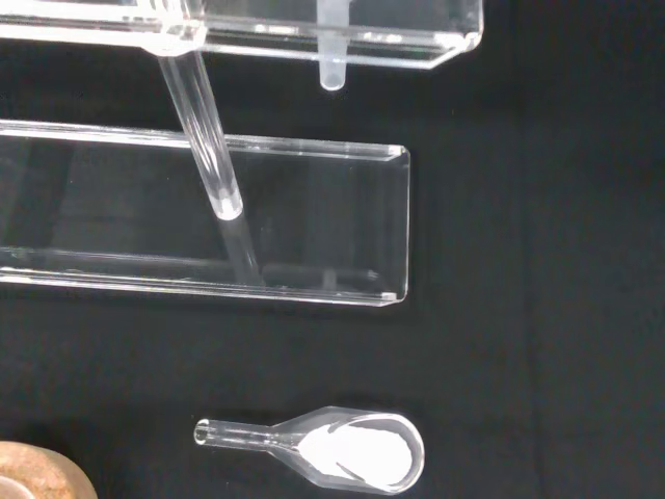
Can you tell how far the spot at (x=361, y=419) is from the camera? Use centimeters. 29.5 centimetres.
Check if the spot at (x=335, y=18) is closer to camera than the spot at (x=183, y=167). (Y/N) Y.
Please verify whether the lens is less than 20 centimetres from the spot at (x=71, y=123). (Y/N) N.
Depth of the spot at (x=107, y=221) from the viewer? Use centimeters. 35.0 centimetres.
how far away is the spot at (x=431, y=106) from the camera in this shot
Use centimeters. 38.6 centimetres.
